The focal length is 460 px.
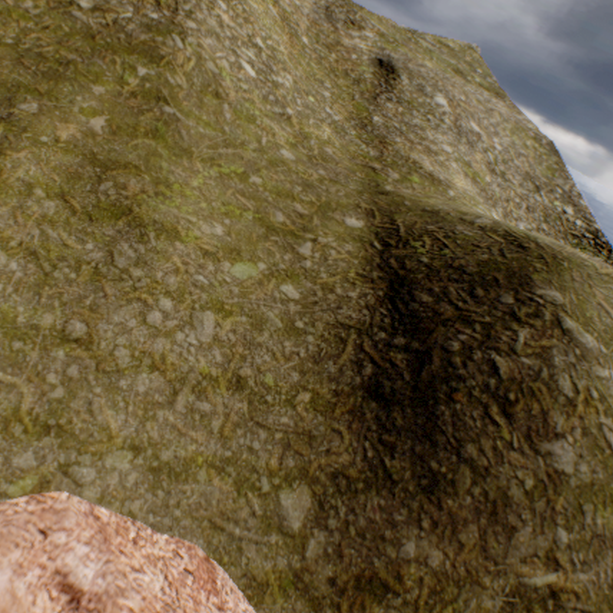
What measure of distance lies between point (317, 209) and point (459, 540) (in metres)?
16.9

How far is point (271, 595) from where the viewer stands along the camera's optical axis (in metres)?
16.0

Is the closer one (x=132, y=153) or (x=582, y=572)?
(x=582, y=572)

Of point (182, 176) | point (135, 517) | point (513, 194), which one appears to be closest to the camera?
point (135, 517)

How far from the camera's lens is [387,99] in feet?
141

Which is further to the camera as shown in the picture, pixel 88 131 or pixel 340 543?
pixel 88 131

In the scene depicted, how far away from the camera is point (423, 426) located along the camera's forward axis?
19621 millimetres

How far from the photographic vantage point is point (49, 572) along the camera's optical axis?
12393 millimetres

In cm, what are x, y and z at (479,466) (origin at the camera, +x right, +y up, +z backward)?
(639, -590, -1927)

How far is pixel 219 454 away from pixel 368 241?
46.1 ft

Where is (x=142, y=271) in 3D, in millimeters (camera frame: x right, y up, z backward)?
(-7016, 1519, -18777)

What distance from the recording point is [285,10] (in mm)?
43276

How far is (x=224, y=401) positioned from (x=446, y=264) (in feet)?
43.3

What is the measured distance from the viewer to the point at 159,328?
18126 mm

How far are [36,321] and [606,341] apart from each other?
24.8 metres

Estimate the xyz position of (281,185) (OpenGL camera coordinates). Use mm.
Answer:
(-1547, 7281, -26695)

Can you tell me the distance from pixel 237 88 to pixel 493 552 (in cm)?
2841

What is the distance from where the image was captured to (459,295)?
2291 centimetres

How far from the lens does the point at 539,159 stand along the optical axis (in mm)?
54435

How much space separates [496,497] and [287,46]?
3718 cm

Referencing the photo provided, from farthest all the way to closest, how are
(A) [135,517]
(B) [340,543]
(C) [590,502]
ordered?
(C) [590,502], (B) [340,543], (A) [135,517]

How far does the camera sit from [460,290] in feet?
76.0

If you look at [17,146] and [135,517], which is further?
[17,146]
